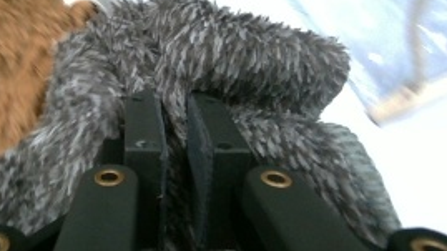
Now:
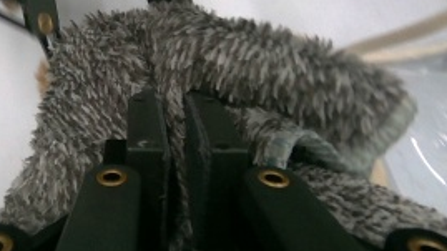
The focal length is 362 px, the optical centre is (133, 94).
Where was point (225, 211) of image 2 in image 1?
on the gripper
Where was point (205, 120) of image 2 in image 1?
on the gripper
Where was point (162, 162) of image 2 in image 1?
on the gripper
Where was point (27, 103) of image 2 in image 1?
out of view
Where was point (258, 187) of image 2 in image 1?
on the gripper
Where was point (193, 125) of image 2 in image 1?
on the gripper
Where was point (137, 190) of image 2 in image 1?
on the gripper
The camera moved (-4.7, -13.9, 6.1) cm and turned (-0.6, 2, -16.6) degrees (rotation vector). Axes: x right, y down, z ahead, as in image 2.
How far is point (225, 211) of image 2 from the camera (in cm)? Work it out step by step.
Match in image 1: it moves with the camera, so can't triangulate
Depth by eye: about 7.4 cm
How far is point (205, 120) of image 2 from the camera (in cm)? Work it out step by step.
Match in image 1: it moves with the camera, so can't triangulate
Depth by eye: about 8.5 cm
